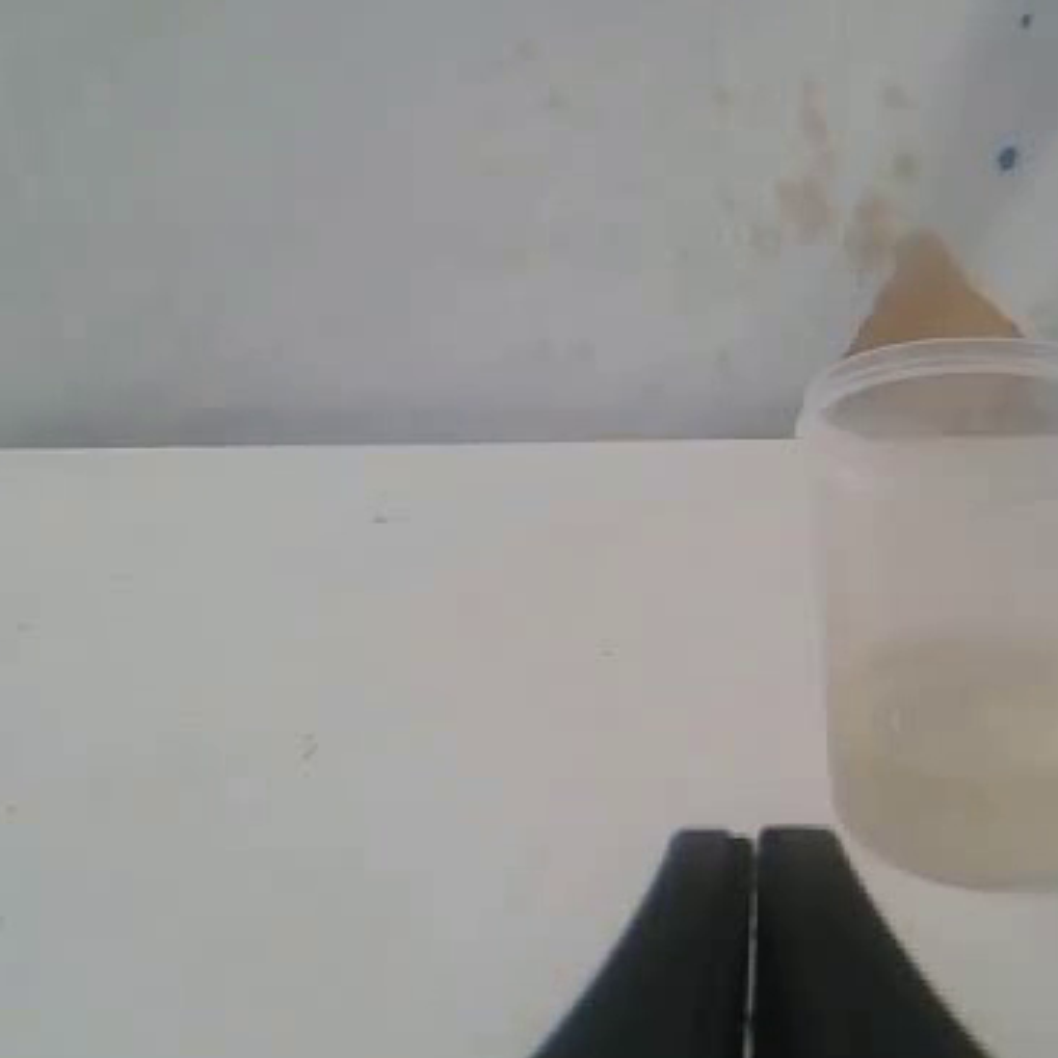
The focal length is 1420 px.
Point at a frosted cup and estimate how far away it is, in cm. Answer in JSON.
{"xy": [975, 463], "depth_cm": 35.2}
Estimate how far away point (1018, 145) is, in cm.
72.0
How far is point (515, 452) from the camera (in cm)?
74.6
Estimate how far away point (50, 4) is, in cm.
70.7
